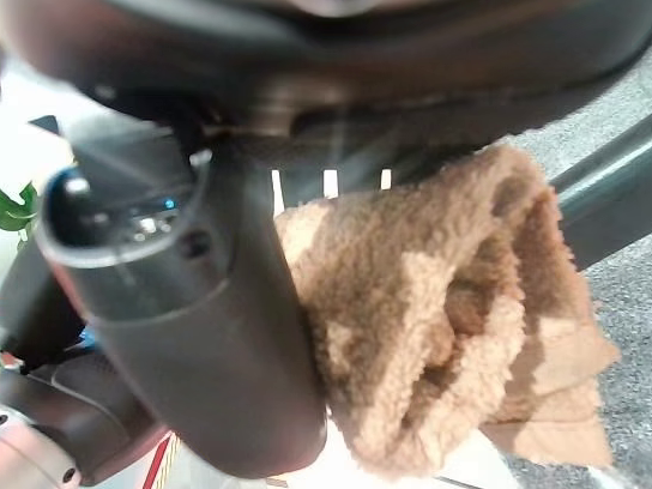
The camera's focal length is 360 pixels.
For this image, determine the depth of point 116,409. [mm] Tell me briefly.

The range from the camera to point 116,409 is 177 millimeters.

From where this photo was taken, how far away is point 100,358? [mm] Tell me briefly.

Point 100,358 sits 192 millimeters from the camera.

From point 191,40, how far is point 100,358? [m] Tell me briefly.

In the real scene, point 191,40 and point 100,358 are separated by 0.198 meters, point to point.

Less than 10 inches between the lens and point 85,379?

yes

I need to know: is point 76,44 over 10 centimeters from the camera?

no

